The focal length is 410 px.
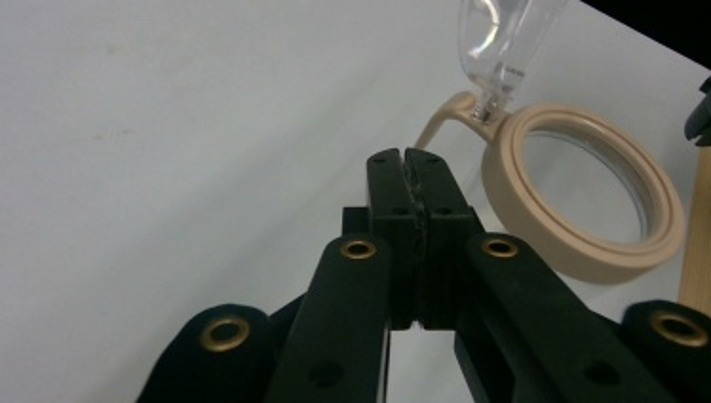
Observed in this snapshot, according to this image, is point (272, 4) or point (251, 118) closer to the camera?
point (251, 118)

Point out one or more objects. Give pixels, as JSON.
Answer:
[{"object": "lid", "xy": [500, 19]}]

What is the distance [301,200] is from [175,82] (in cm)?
11.4

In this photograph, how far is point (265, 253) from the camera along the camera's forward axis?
0.695 feet

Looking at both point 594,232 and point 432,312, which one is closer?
point 432,312

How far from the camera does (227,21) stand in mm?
305

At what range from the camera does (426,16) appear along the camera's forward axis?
0.374 metres

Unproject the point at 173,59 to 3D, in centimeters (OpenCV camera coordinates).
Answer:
(-11.8, -9.3, 27.1)

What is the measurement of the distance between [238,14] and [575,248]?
0.287m

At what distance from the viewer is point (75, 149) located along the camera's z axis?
220mm

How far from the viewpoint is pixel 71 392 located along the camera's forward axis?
16.3cm

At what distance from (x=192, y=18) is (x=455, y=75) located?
205mm

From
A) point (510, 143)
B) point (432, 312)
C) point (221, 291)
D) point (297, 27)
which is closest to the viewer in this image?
point (432, 312)

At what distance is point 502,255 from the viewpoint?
0.074 m

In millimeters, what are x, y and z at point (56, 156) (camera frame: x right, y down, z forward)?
(-153, -23, 216)

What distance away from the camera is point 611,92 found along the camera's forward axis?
374 mm

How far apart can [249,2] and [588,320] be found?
0.339 metres

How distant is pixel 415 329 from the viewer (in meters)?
0.207
